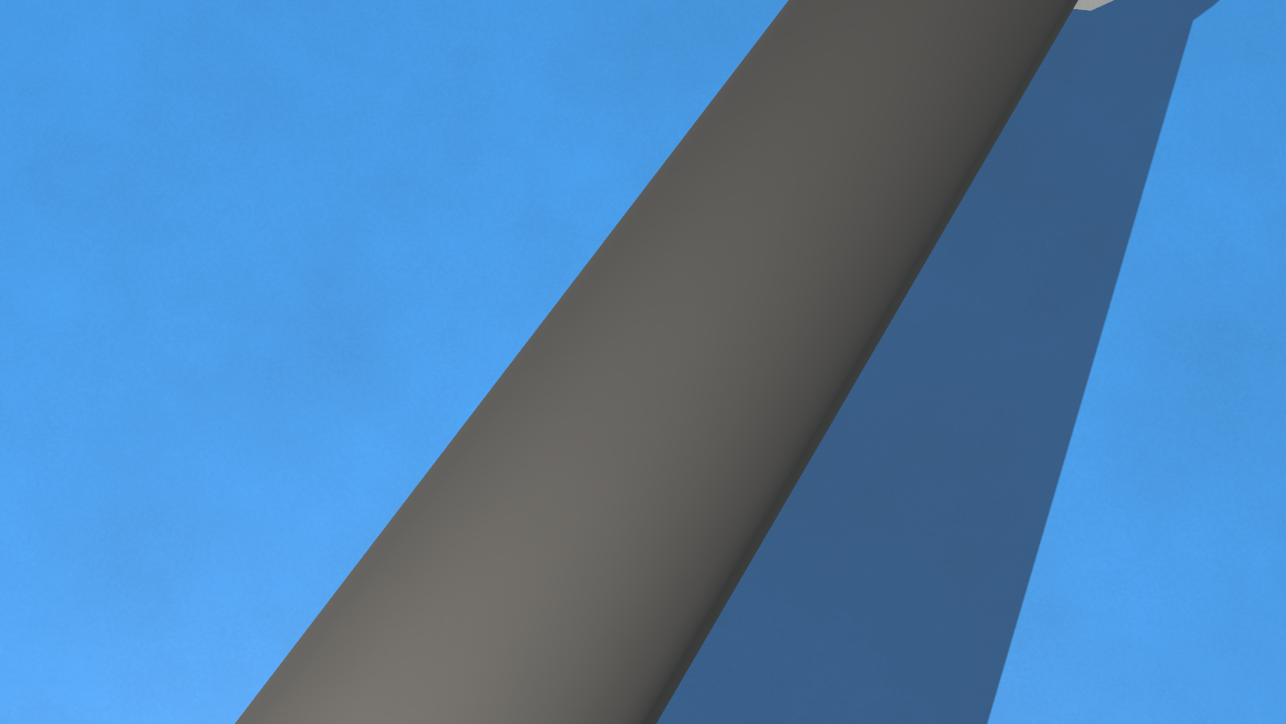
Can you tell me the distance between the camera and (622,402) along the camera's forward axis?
44.8cm

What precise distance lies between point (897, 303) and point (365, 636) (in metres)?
0.14

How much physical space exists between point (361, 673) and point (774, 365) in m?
0.10

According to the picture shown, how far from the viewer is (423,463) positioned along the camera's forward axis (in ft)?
2.46

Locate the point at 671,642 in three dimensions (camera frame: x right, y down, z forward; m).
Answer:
(0.003, 0.035, 0.430)

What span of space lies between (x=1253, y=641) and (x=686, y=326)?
30.4 centimetres

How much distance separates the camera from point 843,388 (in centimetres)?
49.7

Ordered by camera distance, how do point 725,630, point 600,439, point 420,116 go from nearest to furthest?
1. point 600,439
2. point 725,630
3. point 420,116

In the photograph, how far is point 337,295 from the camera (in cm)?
76.6

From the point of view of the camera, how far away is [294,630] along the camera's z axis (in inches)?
28.93

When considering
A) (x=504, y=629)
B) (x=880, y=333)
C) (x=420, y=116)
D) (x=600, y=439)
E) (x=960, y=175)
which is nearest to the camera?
(x=504, y=629)

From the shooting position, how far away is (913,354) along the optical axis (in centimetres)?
76.2

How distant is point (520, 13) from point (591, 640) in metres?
0.40

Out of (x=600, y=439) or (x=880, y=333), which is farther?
(x=880, y=333)

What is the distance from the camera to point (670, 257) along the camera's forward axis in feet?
1.58

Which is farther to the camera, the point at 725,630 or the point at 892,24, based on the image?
the point at 725,630

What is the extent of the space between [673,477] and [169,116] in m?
0.37

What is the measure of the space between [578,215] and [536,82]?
3.5 centimetres

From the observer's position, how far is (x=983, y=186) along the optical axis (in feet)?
2.56

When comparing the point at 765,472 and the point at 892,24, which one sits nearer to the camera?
the point at 765,472

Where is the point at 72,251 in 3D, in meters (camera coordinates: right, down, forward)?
(-0.126, -0.024, 0.770)

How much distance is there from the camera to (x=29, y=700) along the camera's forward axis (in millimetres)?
728

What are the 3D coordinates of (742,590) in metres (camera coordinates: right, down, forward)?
(0.021, 0.049, 0.740)
